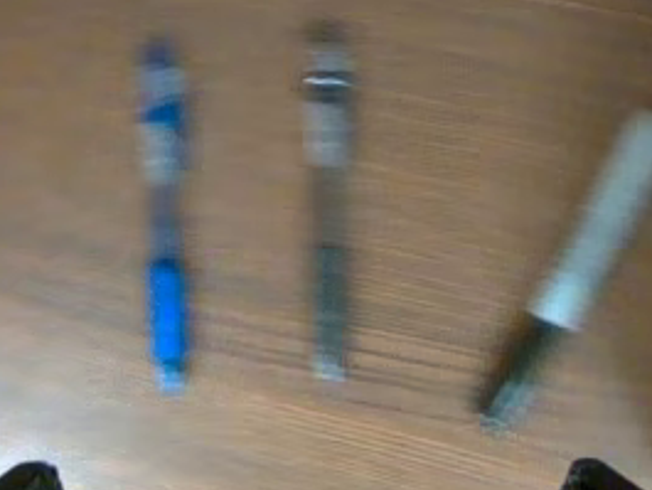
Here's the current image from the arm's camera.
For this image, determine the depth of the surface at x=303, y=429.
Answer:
33.3 cm
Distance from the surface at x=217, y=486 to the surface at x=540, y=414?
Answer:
13.7 cm
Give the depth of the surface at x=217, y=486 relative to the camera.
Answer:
34.2 cm
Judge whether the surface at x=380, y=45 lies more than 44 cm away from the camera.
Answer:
No
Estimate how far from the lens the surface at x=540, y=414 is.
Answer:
31.6 cm
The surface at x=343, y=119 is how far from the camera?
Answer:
31.8 cm
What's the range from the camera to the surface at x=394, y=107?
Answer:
31.5 cm
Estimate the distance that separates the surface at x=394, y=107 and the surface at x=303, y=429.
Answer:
13.7 cm
